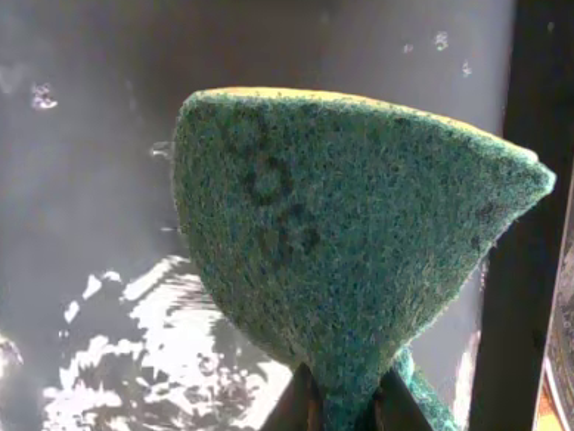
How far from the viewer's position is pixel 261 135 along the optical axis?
3.25 inches

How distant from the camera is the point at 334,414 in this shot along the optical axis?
3.18 inches

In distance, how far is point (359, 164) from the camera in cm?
7.7

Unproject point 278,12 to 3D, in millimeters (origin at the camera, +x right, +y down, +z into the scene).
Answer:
(-3, -67, 159)

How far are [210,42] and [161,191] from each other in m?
0.051

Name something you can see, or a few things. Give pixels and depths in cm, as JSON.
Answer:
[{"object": "green sponge", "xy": [343, 232], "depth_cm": 7.9}]

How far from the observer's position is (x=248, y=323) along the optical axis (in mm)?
96

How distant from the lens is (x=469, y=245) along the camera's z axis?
7.9cm

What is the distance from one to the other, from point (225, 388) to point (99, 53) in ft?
0.397

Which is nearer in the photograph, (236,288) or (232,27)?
(236,288)

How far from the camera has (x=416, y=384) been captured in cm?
9.2

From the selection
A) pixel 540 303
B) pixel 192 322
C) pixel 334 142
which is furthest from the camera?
pixel 192 322

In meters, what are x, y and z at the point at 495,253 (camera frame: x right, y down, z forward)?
(0.079, 0.014, 0.174)

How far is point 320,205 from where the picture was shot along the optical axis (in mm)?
79

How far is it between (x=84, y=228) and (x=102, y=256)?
0.035 feet

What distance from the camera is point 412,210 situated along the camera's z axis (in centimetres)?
7.7

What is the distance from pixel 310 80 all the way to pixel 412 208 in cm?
9.8

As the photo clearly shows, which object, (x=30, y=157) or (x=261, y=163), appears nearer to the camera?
(x=261, y=163)
